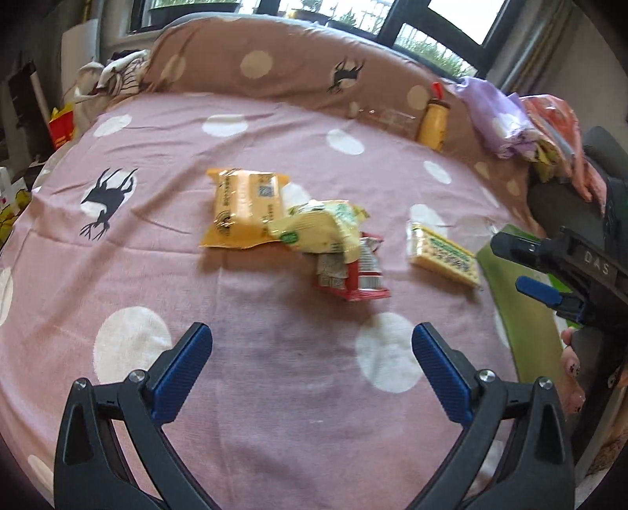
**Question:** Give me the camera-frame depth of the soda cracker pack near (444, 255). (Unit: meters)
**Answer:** About 0.242 meters from the camera.

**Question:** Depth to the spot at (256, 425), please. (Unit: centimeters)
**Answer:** It's about 12.2 centimeters away.

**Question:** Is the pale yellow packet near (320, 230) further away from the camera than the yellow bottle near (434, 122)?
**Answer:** No

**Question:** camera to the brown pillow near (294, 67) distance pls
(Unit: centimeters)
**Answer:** Approximately 40.4 centimeters.

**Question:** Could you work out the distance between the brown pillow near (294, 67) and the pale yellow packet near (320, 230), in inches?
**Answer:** It comes to 17.8 inches.

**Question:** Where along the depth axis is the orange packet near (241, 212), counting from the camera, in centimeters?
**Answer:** Roughly 18.6 centimeters.

